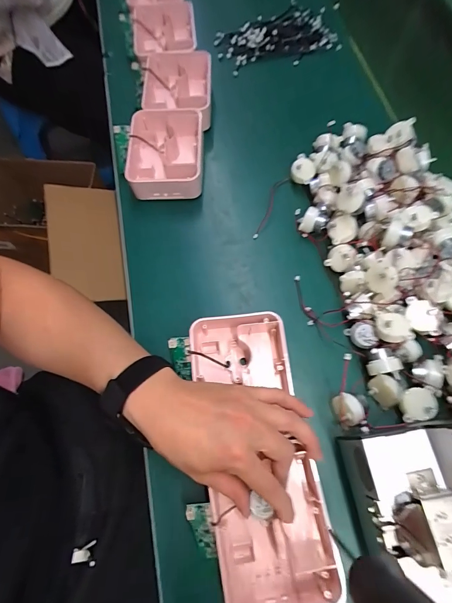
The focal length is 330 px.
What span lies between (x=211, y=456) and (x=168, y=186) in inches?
13.23

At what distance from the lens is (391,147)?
1.420 ft

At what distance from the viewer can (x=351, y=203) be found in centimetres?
39.6

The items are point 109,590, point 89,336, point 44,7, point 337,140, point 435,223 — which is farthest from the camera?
point 44,7

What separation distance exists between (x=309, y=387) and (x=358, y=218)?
21.6 centimetres

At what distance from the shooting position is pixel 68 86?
879 mm

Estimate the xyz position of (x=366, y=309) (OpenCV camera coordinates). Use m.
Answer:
(0.158, 0.009, 0.377)

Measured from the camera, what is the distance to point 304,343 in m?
0.401

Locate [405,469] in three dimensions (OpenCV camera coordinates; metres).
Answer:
(0.145, 0.136, 0.269)

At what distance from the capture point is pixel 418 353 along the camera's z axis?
1.167ft

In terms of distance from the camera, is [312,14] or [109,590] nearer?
[109,590]

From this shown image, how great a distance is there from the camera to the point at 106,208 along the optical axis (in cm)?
90.1

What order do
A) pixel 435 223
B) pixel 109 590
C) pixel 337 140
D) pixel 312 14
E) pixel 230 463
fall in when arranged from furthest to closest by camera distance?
pixel 312 14 > pixel 337 140 > pixel 435 223 > pixel 109 590 > pixel 230 463

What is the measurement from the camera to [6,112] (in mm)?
1058

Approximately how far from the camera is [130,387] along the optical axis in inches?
11.39

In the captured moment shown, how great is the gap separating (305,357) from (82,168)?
36.93 inches

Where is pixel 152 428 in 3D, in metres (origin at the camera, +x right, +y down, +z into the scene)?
(-0.061, 0.106, 0.279)

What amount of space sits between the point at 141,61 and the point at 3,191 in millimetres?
831

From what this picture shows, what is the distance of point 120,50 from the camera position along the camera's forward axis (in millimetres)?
575

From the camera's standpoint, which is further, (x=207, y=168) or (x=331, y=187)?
(x=207, y=168)

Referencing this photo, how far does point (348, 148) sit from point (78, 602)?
0.632 metres

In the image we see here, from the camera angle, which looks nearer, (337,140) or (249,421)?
(249,421)

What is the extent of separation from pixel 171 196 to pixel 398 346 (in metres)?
0.342
